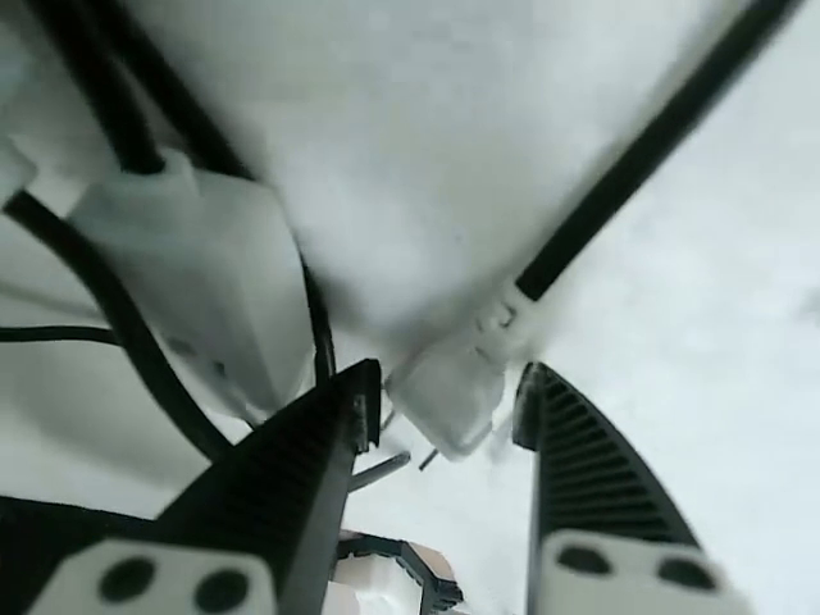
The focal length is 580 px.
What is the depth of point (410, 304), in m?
0.11
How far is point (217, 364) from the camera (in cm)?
10.0
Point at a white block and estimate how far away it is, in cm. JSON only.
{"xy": [212, 274], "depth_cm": 8.4}
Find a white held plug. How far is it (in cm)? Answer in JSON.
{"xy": [446, 395], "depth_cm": 11.7}
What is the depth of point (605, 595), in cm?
7.0
